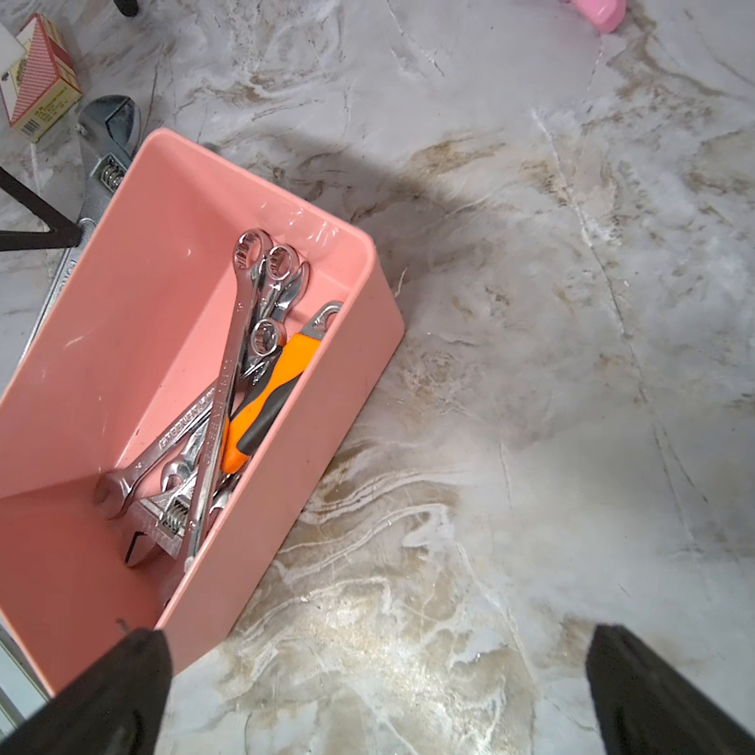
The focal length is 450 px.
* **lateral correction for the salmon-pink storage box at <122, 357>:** Left
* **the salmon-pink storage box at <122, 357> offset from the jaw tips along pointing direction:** 7.7 inches
